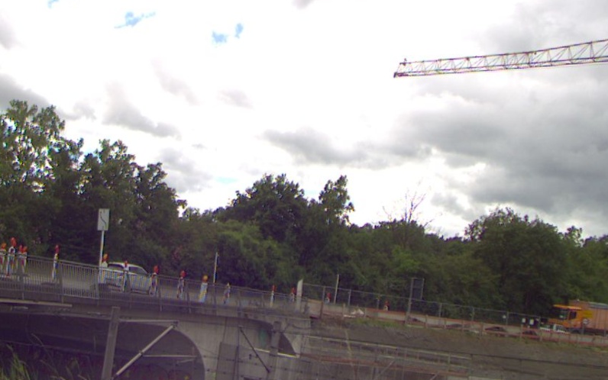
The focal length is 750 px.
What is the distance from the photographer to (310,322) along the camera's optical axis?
143 ft

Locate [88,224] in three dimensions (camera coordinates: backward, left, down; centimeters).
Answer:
(-4944, 1455, 217)

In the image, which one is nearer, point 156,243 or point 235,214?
point 156,243

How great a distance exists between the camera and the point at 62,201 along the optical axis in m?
49.5

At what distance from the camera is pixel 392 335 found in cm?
4872

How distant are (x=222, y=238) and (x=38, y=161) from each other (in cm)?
1558

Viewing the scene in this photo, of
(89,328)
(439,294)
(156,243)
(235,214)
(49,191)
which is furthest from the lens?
(439,294)

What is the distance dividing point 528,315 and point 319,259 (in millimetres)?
25251

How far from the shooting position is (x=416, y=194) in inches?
3089

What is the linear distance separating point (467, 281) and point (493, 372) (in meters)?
23.3

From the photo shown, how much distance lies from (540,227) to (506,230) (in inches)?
124

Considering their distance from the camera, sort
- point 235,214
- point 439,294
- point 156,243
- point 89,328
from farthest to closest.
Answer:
point 439,294 > point 235,214 > point 156,243 > point 89,328

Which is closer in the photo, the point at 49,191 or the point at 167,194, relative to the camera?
the point at 49,191

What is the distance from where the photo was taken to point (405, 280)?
236ft

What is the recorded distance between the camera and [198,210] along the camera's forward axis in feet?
206

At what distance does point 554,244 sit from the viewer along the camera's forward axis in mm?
77932

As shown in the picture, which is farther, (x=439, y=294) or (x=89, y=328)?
(x=439, y=294)

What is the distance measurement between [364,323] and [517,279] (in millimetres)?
33987

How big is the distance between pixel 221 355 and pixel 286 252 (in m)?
27.3

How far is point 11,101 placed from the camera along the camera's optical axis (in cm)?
4826

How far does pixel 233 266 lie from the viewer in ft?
196

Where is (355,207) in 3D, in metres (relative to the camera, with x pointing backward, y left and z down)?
(-76.19, -4.84, 1.70)

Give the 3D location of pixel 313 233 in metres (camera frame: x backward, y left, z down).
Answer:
(-66.55, -0.68, 3.68)
